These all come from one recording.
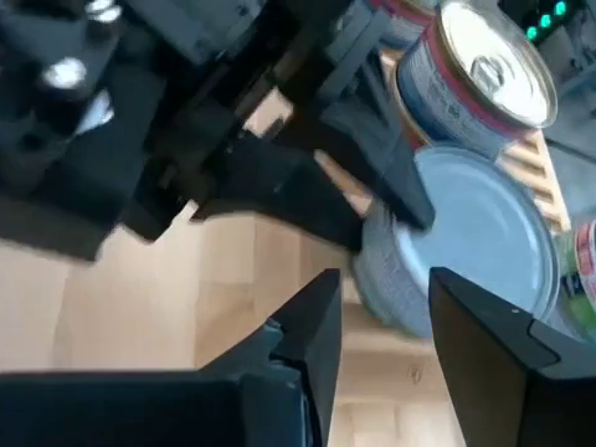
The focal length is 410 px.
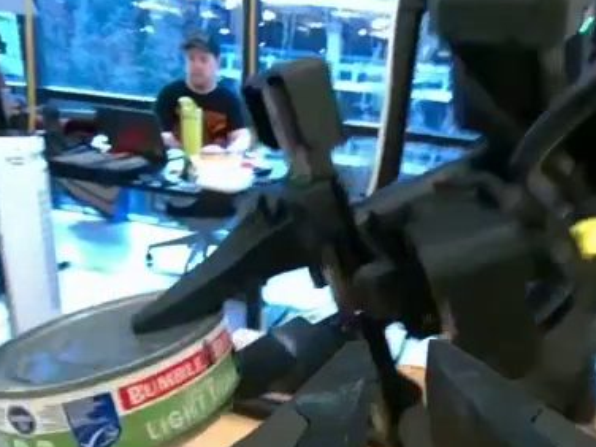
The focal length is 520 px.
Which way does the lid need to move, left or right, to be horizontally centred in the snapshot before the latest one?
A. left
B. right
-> A
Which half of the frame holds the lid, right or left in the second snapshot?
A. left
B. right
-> A
